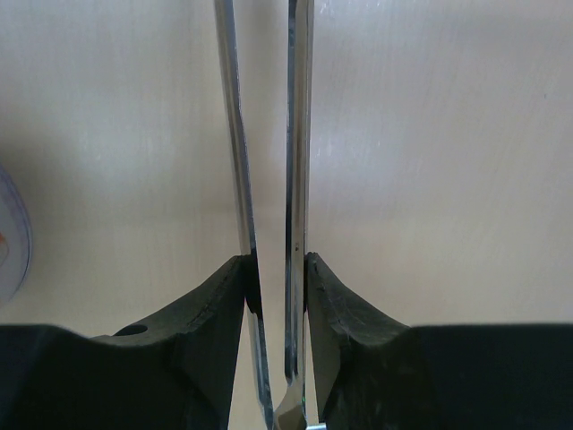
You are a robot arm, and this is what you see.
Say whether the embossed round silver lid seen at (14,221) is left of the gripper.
yep

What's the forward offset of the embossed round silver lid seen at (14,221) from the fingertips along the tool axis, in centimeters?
1.4

